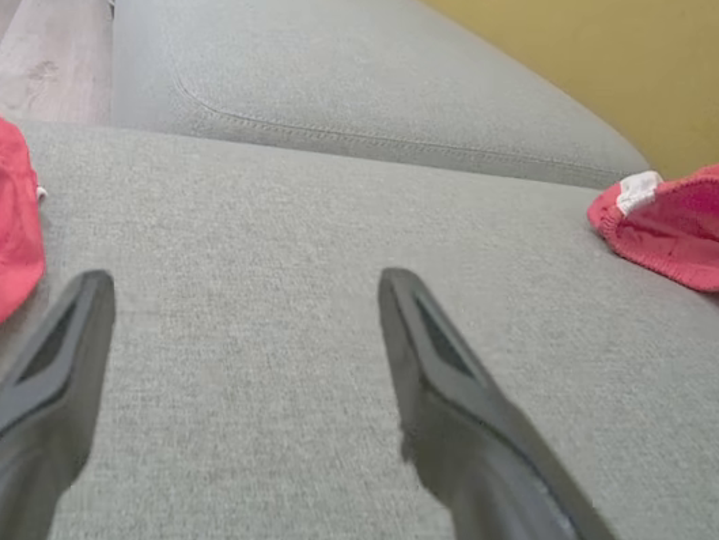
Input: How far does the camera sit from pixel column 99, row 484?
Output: Around 17 cm
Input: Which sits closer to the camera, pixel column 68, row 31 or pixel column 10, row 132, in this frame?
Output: Pixel column 10, row 132
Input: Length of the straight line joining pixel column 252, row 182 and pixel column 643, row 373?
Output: Around 20 cm
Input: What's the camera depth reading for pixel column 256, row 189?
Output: Around 35 cm
